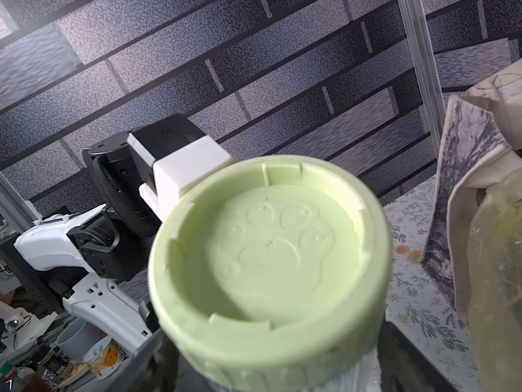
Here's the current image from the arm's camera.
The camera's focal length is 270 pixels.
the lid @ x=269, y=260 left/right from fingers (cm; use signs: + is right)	-0.2
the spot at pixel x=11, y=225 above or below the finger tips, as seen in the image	above
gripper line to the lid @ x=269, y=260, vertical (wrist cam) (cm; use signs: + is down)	-3.2
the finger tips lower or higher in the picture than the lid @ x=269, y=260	lower
